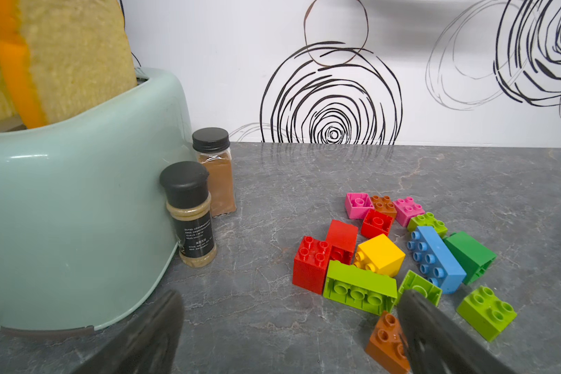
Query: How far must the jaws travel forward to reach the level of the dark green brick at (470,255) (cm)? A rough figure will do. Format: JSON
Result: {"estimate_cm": 13}
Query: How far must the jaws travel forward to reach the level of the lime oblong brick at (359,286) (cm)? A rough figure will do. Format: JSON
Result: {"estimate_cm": 9}
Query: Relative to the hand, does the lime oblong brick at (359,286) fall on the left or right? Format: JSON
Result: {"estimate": "right"}
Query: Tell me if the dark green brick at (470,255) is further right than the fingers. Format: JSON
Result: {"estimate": true}
